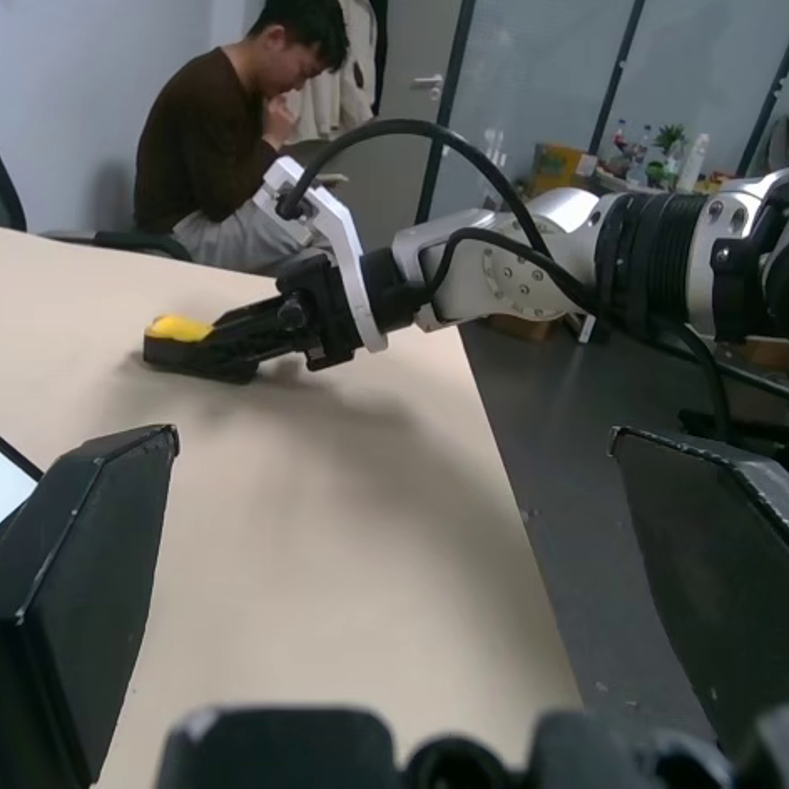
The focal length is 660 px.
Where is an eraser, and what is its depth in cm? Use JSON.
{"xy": [178, 330], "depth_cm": 40.6}
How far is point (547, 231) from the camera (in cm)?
31.9
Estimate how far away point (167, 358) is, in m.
0.408
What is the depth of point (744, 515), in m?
0.071
